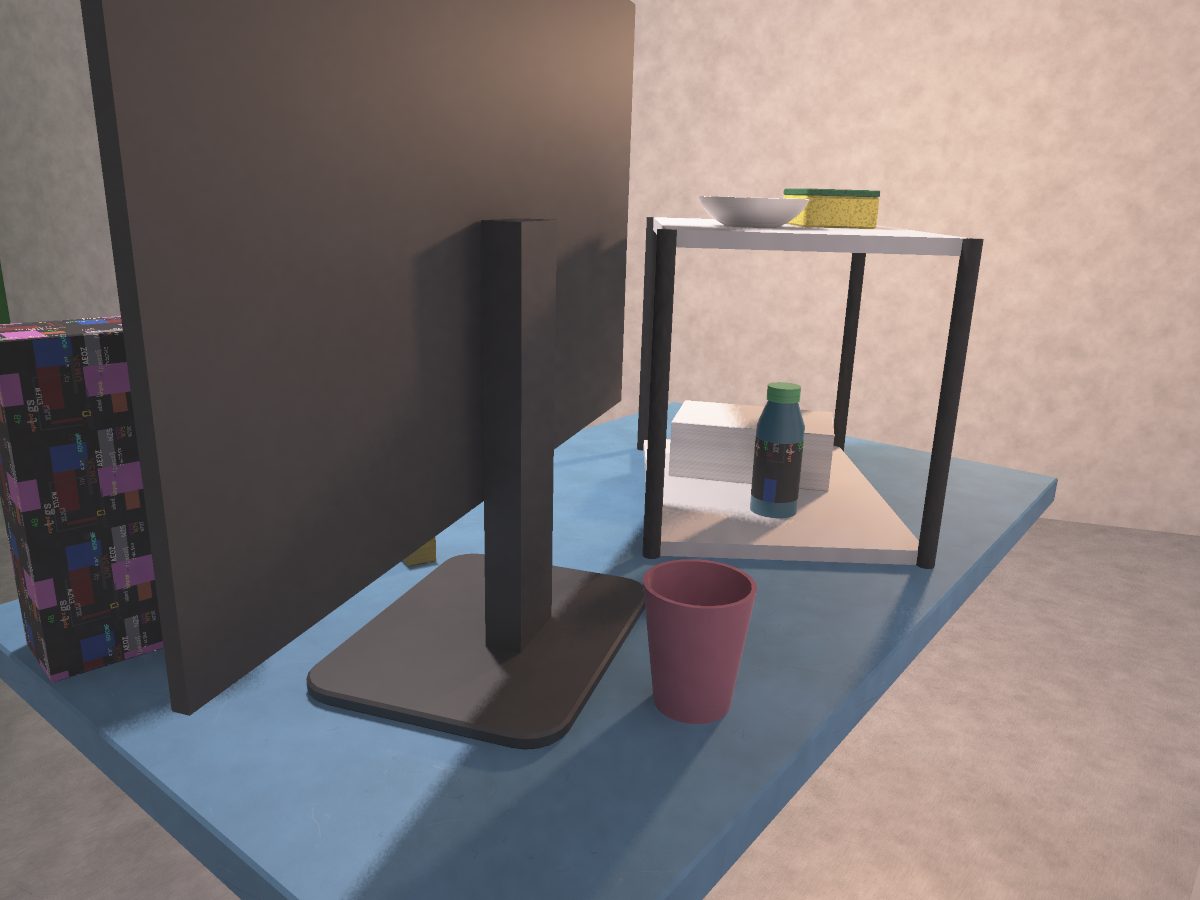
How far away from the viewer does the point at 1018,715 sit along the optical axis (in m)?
1.767

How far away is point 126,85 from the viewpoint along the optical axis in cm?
26.2

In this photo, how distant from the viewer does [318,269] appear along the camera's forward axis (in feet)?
1.181

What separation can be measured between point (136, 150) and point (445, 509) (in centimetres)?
26.6

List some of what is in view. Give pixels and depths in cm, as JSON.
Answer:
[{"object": "monitor", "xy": [371, 333], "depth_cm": 40.3}, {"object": "cup", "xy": [696, 635], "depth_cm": 48.5}]

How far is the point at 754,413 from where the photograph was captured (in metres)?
0.938

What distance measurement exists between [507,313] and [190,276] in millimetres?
226

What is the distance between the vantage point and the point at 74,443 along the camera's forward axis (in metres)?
0.511

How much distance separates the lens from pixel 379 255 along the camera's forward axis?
40.2 cm

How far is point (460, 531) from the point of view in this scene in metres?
0.784

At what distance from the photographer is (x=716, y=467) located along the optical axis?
898mm

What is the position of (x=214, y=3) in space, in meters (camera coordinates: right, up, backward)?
(-0.129, 0.149, -0.291)

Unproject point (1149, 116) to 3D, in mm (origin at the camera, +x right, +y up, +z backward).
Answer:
(1579, 958, -2501)

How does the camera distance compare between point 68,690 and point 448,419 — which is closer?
point 448,419

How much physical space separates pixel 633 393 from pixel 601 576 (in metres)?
2.493

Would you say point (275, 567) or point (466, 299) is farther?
point (466, 299)

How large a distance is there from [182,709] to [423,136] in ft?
0.915
